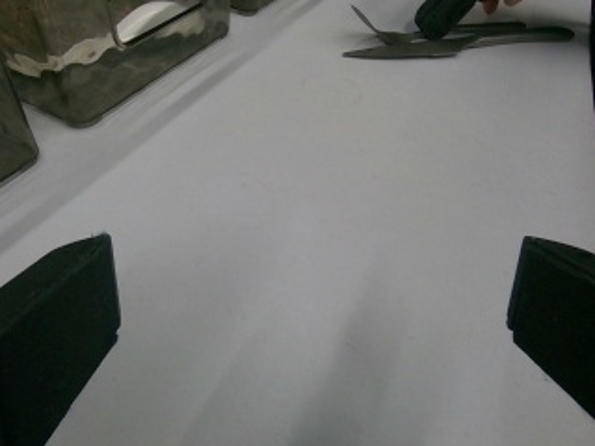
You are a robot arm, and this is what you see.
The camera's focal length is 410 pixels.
**Would you say the cutlery at column 413, row 47 or the spot at column 493, row 277 is farther from the camera?**
The cutlery at column 413, row 47

